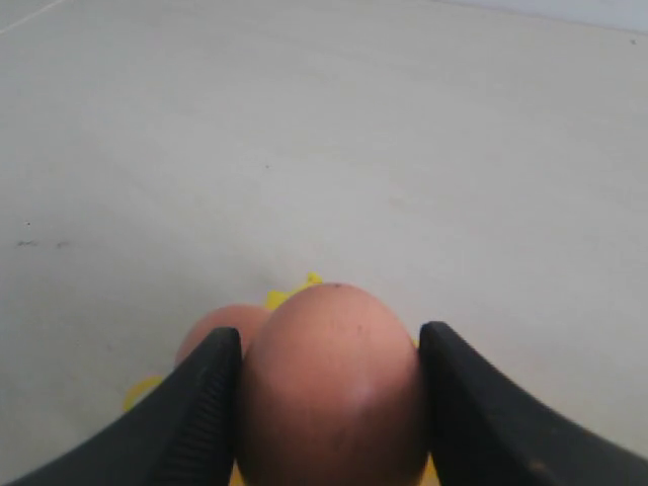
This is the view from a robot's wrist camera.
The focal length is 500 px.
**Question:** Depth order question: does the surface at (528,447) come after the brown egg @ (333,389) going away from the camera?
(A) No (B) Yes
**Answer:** (A) No

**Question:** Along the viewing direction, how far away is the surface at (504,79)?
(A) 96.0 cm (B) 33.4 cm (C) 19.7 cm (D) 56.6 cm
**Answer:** (B) 33.4 cm

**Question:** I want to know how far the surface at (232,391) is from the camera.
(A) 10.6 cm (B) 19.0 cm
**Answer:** (A) 10.6 cm

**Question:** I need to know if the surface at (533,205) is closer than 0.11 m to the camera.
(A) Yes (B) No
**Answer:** (B) No

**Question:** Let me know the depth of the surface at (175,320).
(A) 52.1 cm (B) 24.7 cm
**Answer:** (B) 24.7 cm

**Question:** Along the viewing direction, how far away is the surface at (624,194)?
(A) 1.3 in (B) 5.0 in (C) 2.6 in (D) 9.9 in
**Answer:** (D) 9.9 in

